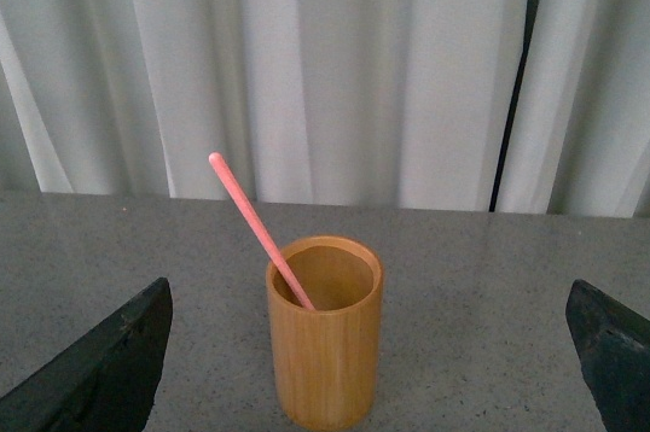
Input: How far is the holder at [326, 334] from the end effector fingertips? Answer in millimeters. No need to be exact. Tell me briefly.
Output: 215 mm from the fingertips.
